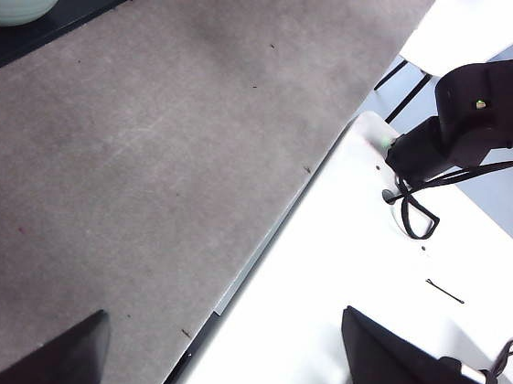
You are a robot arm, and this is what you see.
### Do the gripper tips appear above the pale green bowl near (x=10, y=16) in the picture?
no

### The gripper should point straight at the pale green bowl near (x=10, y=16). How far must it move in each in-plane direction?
left by 6.4 in, up by 4.1 in

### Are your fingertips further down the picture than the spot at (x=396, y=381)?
no

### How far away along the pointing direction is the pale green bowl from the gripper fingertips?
about 9.3 in

